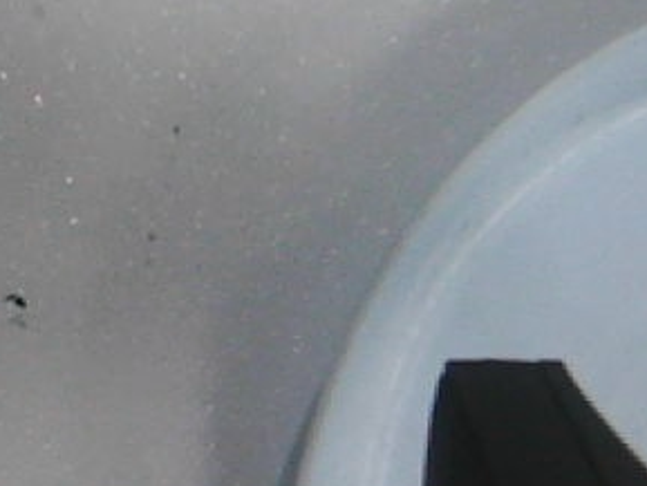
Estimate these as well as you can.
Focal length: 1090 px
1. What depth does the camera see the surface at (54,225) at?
16.6 centimetres
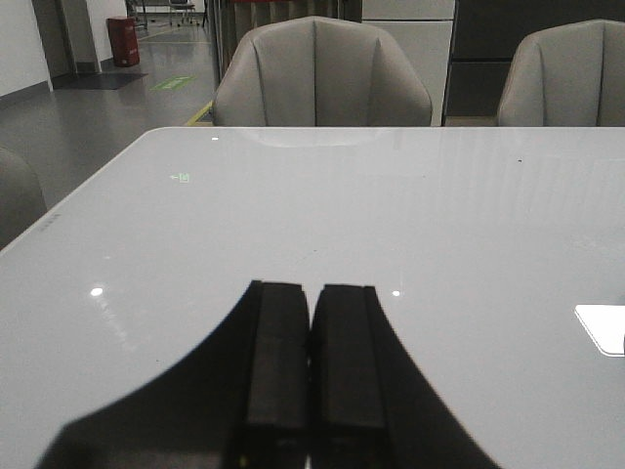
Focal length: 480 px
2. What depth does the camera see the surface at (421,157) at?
73.5 centimetres
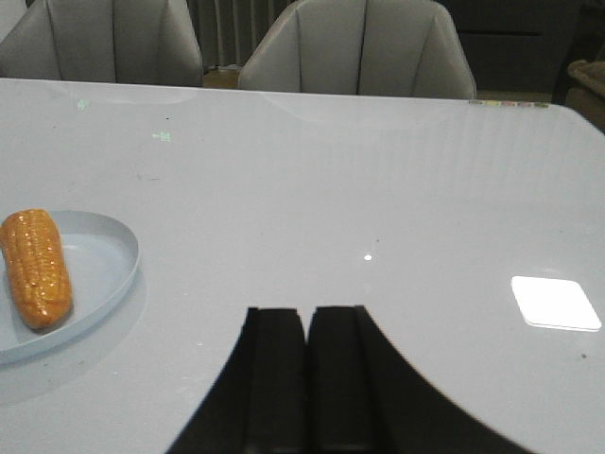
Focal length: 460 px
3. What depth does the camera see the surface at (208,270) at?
40.4 centimetres
